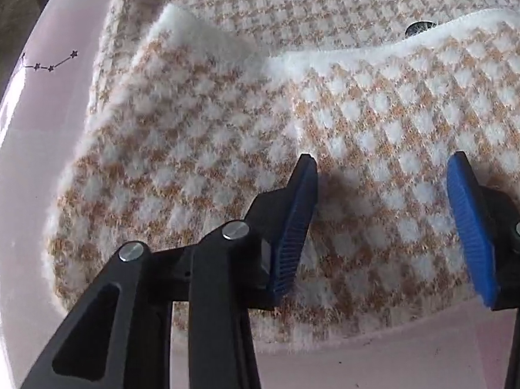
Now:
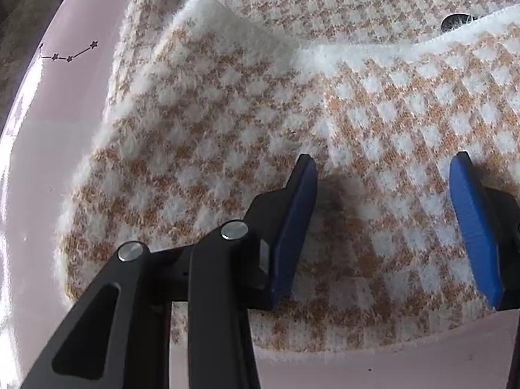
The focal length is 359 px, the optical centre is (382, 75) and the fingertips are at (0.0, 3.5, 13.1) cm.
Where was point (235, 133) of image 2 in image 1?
[208, 136]
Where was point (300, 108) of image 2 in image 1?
[271, 112]
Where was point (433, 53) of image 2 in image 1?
[397, 56]
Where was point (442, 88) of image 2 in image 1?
[405, 87]
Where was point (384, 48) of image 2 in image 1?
[349, 53]
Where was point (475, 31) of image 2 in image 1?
[440, 35]
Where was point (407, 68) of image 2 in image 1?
[371, 70]
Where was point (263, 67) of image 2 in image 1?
[235, 76]
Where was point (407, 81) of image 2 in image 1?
[370, 81]
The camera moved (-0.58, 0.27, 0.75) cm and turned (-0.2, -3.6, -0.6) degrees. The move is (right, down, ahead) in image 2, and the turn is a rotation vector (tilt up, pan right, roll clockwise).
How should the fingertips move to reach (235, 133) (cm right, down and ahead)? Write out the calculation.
Match in image 1: (208, 136)
Lens distortion: too large to triangulate
Estimated depth ≈ 12.5 cm
Right of the camera ≈ -5.5 cm
Down from the camera ≈ 2.1 cm
From the fingertips = (right, down, depth) - fingertips = (-5.5, 2.1, 12.5) - (0.0, 3.5, 13.1) = (-5.5, -1.4, -0.6) cm
Between the fingers? no
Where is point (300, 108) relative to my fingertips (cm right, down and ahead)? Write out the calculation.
Match in image 1: (271, 112)
Lens distortion: small
With the camera's turn undone = (271, 112) rotated by (0.2, 3.6, 0.6) degrees = (295, 109)
Parallax in x = 295 - 300 = -5 px, too small to triangulate
Estimated depth ≈ 13.7 cm
Right of the camera = (x - centre x) * depth / focal length = (300 - 382) * 13.7 / 359 = -3.1 cm
Down from the camera = (y - centre y) * depth / focal length = (108 - 75) * 13.7 / 359 = 1.3 cm
From the fingertips = (right, down, depth) - fingertips = (-3.1, 1.3, 13.7) - (0.0, 3.5, 13.1) = (-3.1, -2.2, 0.6) cm
Between the fingers? no
